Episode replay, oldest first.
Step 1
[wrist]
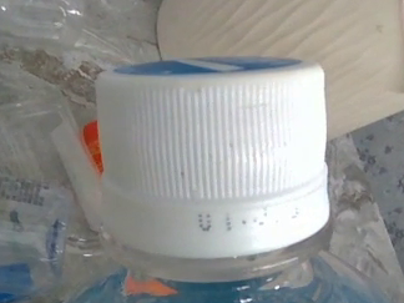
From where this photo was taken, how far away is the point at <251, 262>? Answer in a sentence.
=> The point at <251, 262> appears at a camera distance of 0.070 m.
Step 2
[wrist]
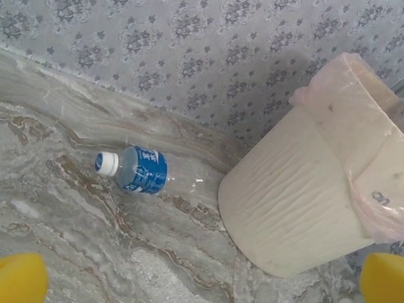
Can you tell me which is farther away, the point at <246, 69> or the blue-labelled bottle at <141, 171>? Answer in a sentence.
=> Given the point at <246, 69> and the blue-labelled bottle at <141, 171>, the farther one from the lens is the point at <246, 69>.
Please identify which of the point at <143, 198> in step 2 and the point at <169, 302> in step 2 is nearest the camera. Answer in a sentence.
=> Between the point at <143, 198> in step 2 and the point at <169, 302> in step 2, the lens is nearest to the point at <169, 302> in step 2.
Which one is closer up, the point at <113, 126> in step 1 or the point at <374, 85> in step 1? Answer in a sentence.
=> In the comparison between the point at <113, 126> in step 1 and the point at <374, 85> in step 1, the closer to the camera is the point at <113, 126> in step 1.
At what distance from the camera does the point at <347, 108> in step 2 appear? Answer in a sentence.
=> The photo places the point at <347, 108> in step 2 at a depth of 0.390 m.
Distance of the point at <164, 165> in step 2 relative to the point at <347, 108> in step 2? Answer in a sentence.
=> The estimated distance from the point at <164, 165> in step 2 to the point at <347, 108> in step 2 is 0.247 m.
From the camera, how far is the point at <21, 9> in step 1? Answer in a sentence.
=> In camera coordinates, the point at <21, 9> in step 1 has a depth of 0.320 m.
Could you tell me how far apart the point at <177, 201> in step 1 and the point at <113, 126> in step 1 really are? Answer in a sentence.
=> The distance from the point at <177, 201> in step 1 to the point at <113, 126> in step 1 is 0.015 m.
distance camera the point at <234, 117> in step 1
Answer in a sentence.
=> The camera sees the point at <234, 117> in step 1 at a depth of 0.067 m.
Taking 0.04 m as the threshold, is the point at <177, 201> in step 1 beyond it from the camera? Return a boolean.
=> True
